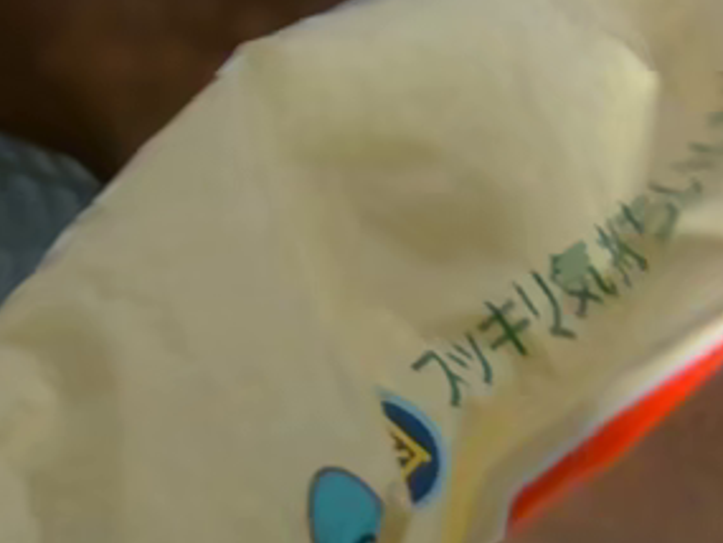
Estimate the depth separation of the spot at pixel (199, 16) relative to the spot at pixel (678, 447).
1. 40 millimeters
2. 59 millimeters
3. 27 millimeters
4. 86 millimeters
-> 4. 86 millimeters
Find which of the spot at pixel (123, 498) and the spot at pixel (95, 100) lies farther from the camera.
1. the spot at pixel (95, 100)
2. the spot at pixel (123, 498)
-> 1. the spot at pixel (95, 100)
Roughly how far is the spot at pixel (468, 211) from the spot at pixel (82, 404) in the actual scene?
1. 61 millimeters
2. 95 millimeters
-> 1. 61 millimeters
